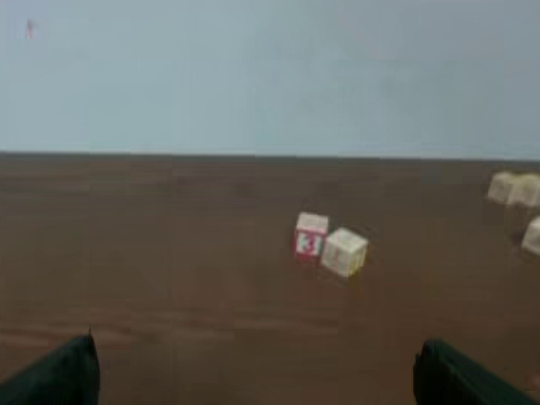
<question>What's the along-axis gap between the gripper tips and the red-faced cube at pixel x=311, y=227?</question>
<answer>11.3 inches in the pointing direction.</answer>
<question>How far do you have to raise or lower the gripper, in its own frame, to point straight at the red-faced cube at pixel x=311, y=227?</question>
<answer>Move 4.8 inches down.</answer>
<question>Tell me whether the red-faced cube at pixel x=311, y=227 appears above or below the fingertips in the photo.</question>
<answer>In the photo, the red-faced cube at pixel x=311, y=227 is above the fingertips.</answer>
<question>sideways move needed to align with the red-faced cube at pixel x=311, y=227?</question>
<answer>2.0 inches to the right.</answer>
